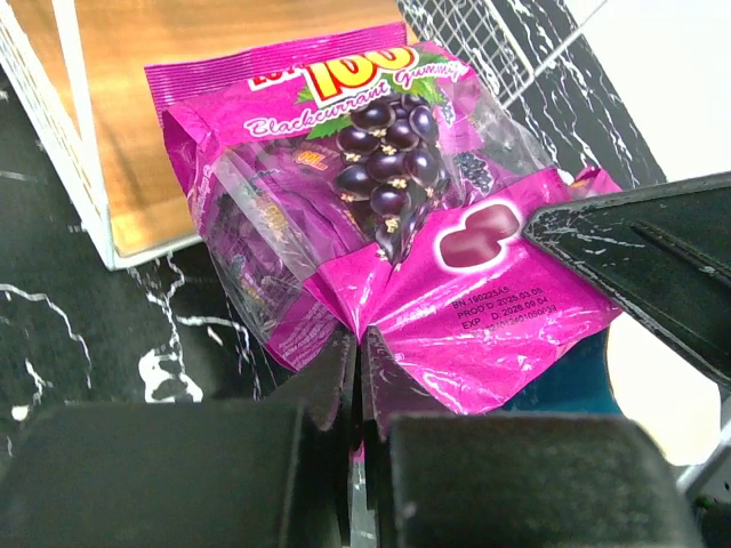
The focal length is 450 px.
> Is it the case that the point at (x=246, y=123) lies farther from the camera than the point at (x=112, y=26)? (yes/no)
no
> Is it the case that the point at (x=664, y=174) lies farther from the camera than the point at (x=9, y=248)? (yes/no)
yes
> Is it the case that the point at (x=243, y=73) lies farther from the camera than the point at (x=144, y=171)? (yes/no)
no
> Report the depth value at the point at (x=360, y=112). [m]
Its depth is about 0.160m.
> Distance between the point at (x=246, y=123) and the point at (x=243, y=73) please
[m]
~0.034m
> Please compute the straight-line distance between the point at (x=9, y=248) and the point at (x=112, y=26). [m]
My estimate is 0.147m.
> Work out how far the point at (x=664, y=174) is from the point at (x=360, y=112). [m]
Roughly 0.504m in a straight line.
